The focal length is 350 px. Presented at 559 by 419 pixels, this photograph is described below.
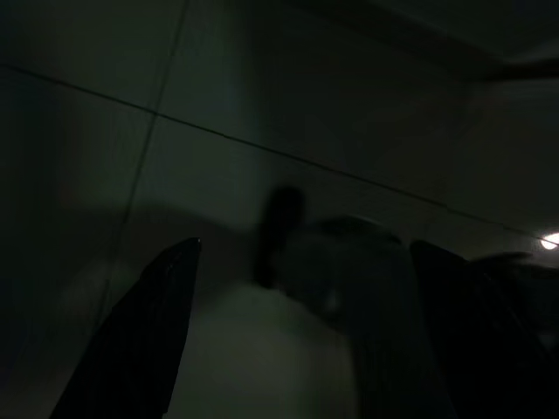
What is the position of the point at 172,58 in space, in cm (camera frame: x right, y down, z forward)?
(-15.9, -22.6, 50.9)

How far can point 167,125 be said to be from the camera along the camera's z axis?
0.516 meters

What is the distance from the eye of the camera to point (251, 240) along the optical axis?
55.6 cm

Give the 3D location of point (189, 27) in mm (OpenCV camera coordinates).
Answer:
(-136, -271, 510)

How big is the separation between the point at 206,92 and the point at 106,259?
29.2cm

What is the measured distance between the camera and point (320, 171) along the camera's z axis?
57.4cm

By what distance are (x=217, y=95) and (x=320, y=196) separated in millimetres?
228

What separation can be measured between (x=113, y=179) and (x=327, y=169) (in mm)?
330

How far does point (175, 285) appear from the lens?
8.7 cm

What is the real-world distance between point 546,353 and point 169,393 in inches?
3.08

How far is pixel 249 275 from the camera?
1.842 feet

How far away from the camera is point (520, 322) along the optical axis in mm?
71

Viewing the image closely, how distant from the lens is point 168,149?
522 mm

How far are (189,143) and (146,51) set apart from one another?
0.143m

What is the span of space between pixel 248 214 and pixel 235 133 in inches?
4.97

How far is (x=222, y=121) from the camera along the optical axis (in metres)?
0.537

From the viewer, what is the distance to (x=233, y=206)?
0.550m

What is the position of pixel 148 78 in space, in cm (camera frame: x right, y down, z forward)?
(-19.2, -19.3, 50.4)
